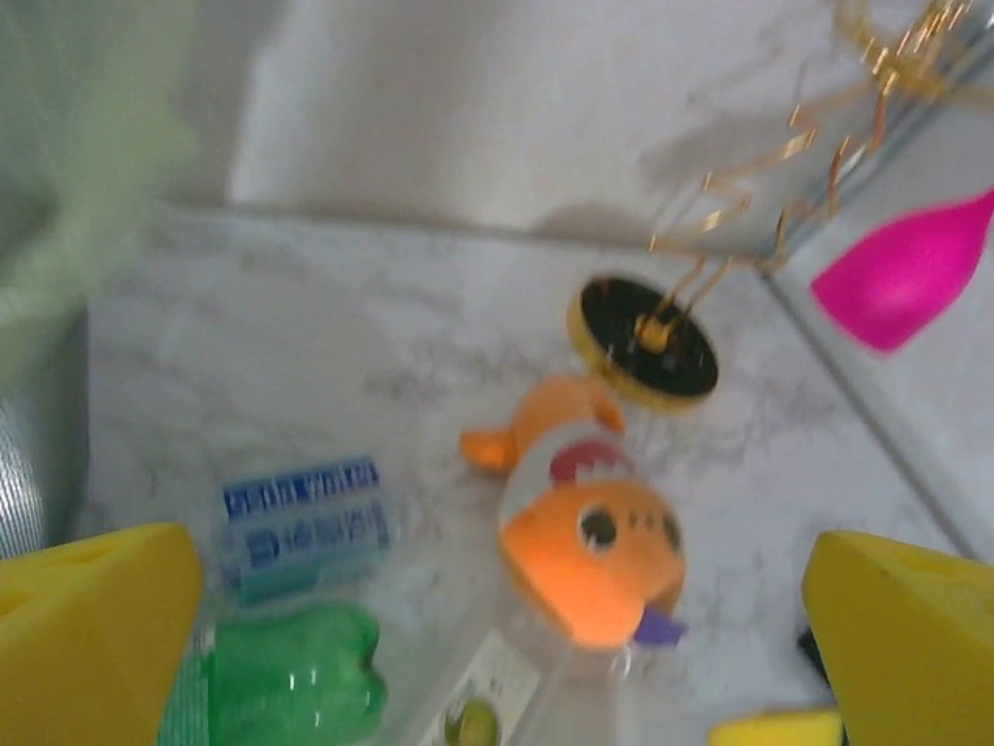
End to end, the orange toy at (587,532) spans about 16.5 cm.
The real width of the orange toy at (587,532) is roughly 9.1 cm.
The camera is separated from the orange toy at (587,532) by 31.4 cm.
